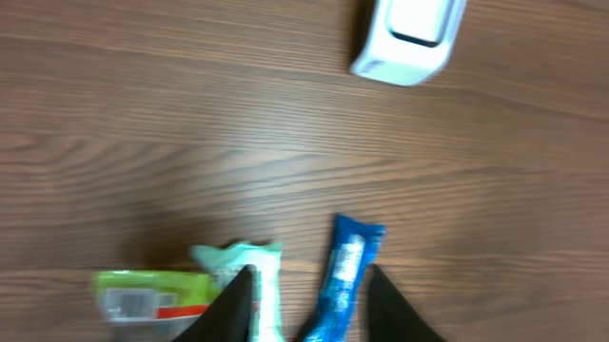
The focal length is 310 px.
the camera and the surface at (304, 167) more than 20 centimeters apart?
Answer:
yep
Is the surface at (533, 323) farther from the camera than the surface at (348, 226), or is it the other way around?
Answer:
the surface at (533, 323)
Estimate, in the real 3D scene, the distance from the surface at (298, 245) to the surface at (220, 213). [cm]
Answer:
9.3 centimeters
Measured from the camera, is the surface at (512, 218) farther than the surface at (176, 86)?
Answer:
yep
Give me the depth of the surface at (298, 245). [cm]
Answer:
34.6 centimeters
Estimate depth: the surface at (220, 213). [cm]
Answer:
32.4 centimeters
